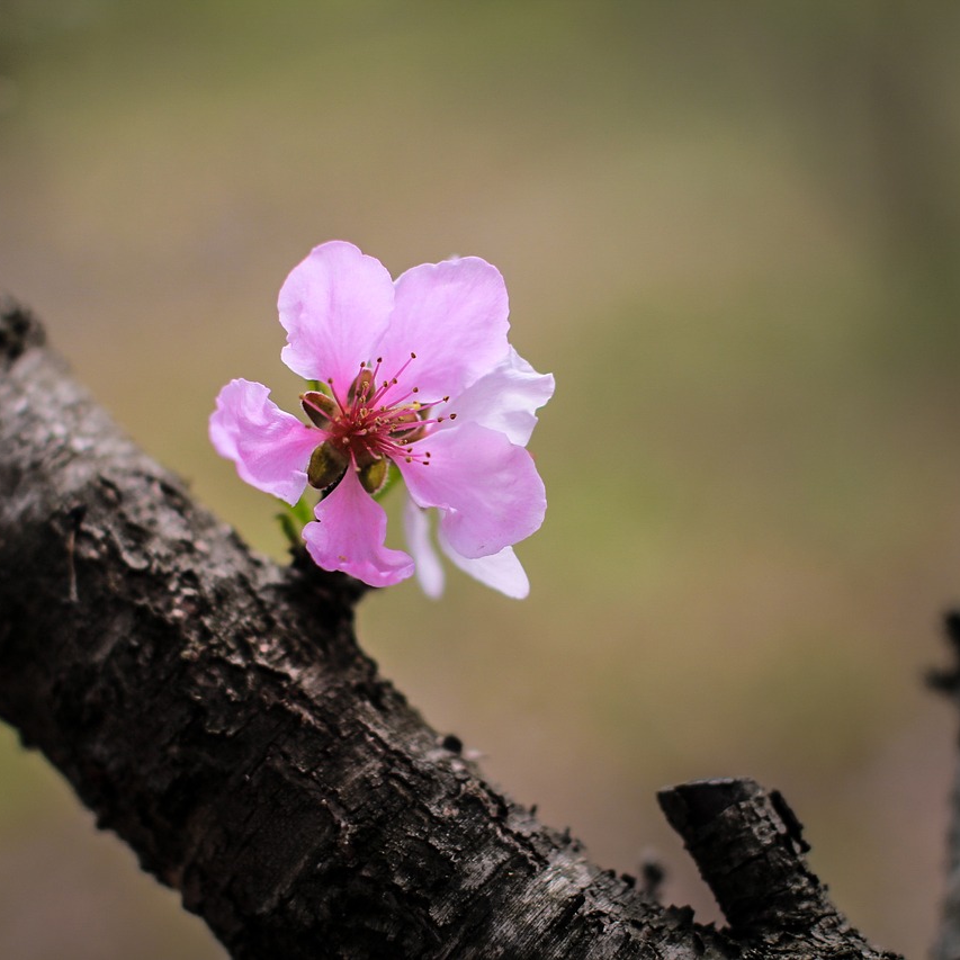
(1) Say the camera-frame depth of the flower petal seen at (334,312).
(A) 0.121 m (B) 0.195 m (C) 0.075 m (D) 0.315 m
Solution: A
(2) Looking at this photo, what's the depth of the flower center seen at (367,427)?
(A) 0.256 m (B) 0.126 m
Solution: B
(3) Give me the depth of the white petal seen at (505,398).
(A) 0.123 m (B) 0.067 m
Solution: A
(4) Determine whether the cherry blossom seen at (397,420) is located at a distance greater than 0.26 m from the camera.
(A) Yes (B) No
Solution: B
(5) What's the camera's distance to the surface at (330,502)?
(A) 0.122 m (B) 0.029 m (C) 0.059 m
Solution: A
